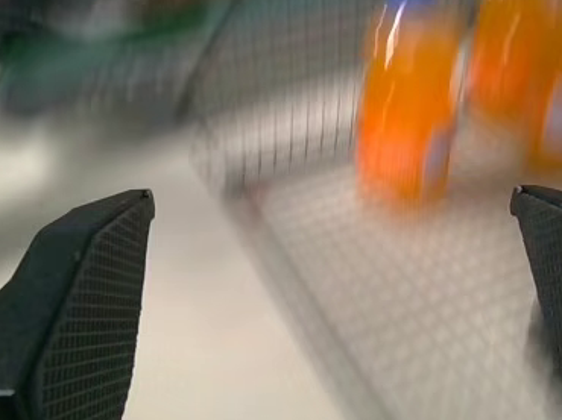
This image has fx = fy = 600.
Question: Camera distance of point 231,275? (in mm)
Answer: roughly 357 mm

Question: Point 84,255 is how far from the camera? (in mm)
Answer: roughly 73 mm

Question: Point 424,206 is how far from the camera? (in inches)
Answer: roughly 15.2 in

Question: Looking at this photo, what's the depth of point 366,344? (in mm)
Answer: roughly 314 mm

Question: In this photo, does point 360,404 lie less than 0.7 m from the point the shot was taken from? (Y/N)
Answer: Y

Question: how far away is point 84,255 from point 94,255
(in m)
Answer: roughly 0.002 m

